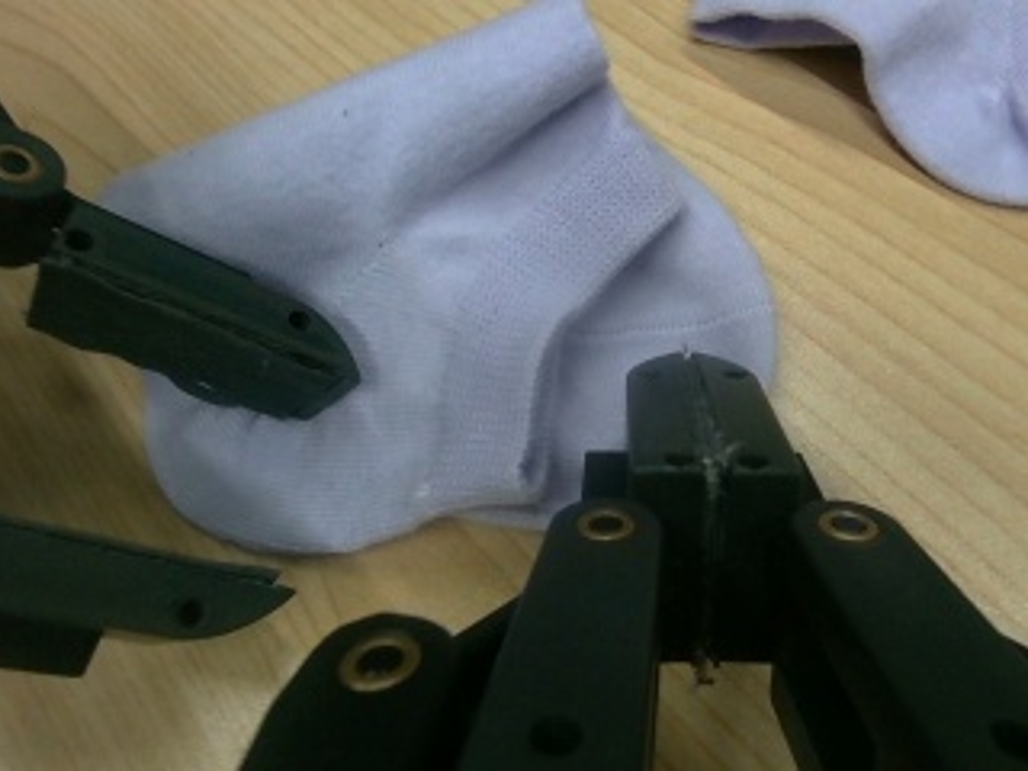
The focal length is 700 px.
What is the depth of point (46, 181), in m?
0.086
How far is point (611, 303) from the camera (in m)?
0.105
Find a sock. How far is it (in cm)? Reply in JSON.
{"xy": [454, 200], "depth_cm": 9.7}
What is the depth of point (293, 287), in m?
0.100
